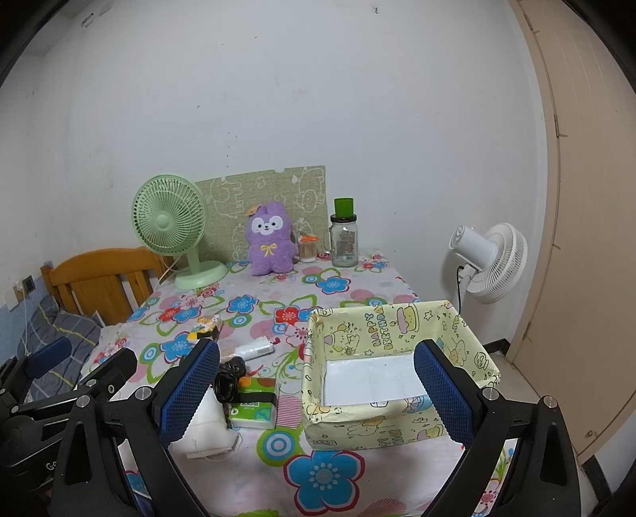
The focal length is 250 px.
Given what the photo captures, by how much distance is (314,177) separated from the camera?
0.713 m

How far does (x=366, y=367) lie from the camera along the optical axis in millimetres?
326

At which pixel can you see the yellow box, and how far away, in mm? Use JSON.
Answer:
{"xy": [394, 342], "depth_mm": 326}

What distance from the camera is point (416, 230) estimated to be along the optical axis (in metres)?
0.797

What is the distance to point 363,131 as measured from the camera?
2.160 ft

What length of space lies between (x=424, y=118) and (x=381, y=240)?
461 mm

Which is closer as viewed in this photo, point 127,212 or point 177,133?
point 177,133

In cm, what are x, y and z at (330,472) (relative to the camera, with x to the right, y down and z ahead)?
(1.5, 21.1, 19.5)

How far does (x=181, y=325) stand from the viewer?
0.466 meters

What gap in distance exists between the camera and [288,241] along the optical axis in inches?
26.89

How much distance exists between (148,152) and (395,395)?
94.1 cm

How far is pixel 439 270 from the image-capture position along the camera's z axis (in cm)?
86.6

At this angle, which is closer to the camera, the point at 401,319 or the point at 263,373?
the point at 401,319

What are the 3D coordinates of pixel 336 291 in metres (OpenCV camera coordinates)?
(0.048, 0.043, 0.562)

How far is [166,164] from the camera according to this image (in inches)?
25.35

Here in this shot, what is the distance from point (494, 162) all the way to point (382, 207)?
0.533 metres

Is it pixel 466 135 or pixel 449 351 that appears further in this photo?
pixel 466 135

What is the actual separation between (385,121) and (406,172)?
184 mm
